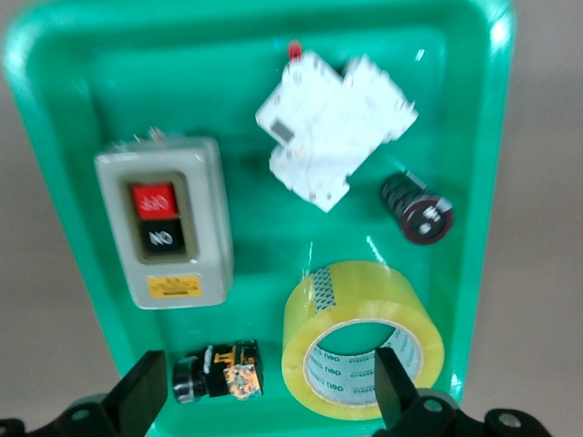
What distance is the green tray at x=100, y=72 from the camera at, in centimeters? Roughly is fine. ~21 cm
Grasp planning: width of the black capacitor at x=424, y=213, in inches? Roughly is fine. ~1 in
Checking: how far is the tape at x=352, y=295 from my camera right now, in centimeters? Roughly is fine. ~23 cm
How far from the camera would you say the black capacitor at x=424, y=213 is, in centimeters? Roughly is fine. ~19 cm
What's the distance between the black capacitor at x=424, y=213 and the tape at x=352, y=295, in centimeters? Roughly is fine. ~7 cm
